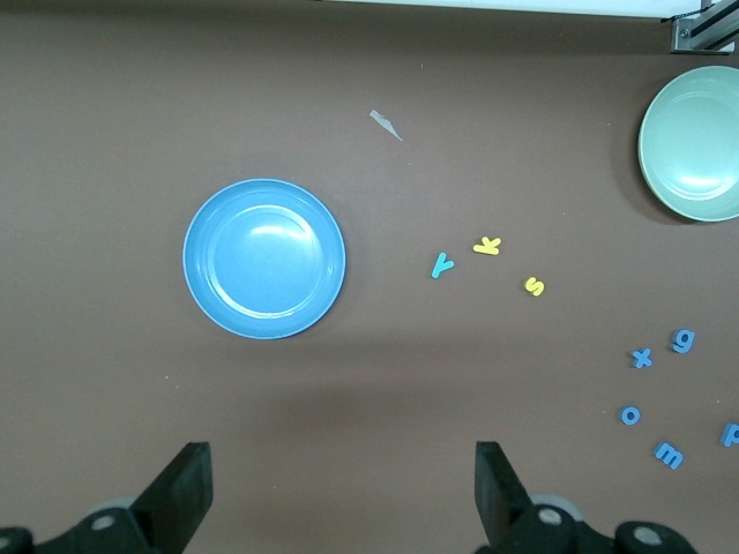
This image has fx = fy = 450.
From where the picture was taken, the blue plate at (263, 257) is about 567 mm away.
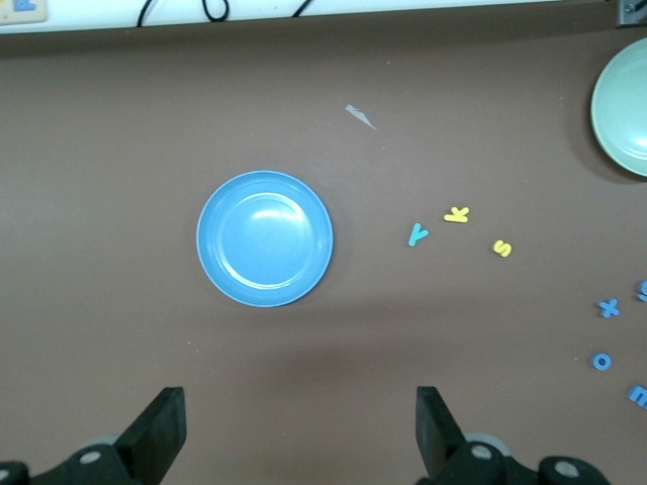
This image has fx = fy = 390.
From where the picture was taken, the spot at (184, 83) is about 587 mm away.
